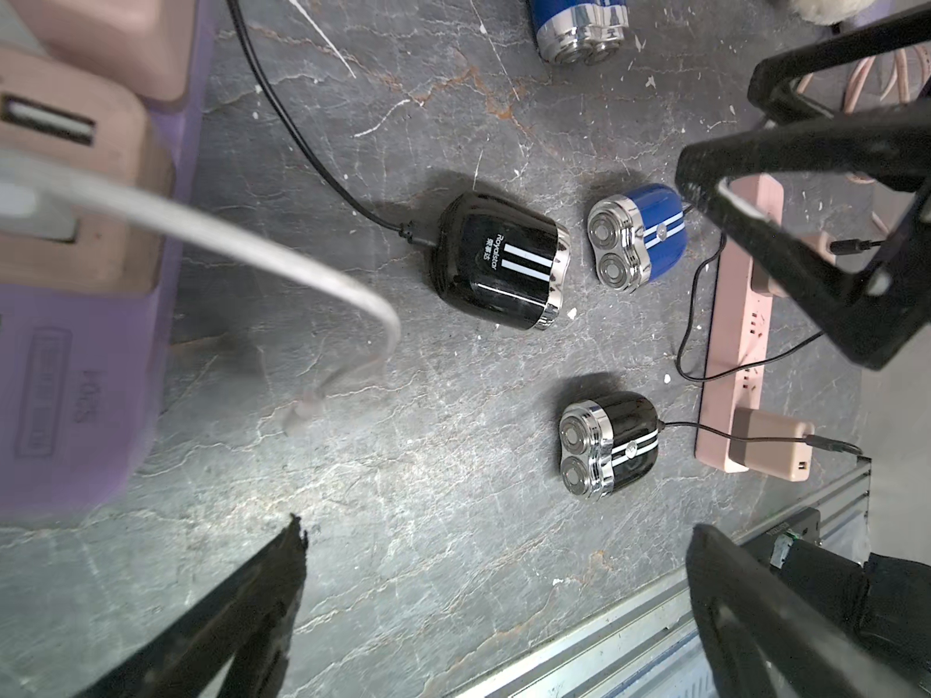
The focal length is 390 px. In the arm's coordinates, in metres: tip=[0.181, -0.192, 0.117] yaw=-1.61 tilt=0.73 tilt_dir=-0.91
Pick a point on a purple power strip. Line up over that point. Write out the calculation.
Purple power strip: pixel (70, 391)
Going straight down, the gripper lands at: (370, 445)
Offset right in the picture ≈ -0.089 m
Offset up in the picture ≈ 0.036 m
Picture right, in the arm's axes = (cos(yaw), sin(yaw)) = (cos(-1.61), sin(-1.61)) = (-0.039, -0.999)
Picture up, in the arm's axes = (-sin(yaw), cos(yaw)) = (0.999, -0.039)
Move = offset right · picture right + offset up · picture up = -0.089 · (-0.039, -0.999) + 0.036 · (0.999, -0.039) = (0.039, 0.088) m
Target = tip + move = (0.181, -0.192) + (0.039, 0.088) = (0.220, -0.104) m
Length of the move = √(0.039² + 0.088²) = 0.096 m
Lined up before moving (within 0.02 m)? 0.096 ≥ 0.02, so no
